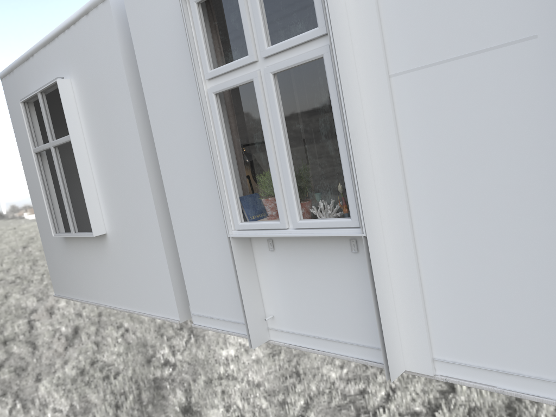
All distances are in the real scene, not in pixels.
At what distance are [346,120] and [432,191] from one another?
538 mm

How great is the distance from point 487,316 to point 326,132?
3.90 feet

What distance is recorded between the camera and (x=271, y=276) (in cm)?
323

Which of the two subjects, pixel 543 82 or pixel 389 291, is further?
pixel 389 291

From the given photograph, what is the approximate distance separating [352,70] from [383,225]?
2.64 feet

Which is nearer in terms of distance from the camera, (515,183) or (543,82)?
(543,82)

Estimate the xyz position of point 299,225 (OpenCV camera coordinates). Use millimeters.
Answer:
(126, 108, 2761)

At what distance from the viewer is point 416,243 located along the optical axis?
242 centimetres

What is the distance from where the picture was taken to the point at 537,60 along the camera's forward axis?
1886mm

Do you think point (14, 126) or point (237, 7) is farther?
point (14, 126)

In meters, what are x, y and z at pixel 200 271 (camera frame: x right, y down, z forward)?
(-0.61, 0.51, 3.79)

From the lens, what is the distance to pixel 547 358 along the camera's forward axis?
6.90 ft

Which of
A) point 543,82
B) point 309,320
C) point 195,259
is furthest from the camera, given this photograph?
point 195,259

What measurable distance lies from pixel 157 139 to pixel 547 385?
302cm

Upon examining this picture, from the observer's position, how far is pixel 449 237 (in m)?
2.30

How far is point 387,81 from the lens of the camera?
232cm

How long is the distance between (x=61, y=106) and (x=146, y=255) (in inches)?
124

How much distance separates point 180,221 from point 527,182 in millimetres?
2586

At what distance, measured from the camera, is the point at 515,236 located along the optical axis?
2.09 metres

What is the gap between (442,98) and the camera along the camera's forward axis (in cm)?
217

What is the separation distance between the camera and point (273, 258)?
3175 mm

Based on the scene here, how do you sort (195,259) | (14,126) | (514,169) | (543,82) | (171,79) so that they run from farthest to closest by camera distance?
(14,126)
(195,259)
(171,79)
(514,169)
(543,82)

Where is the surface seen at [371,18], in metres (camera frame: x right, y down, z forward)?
(0.45, -0.90, 2.30)
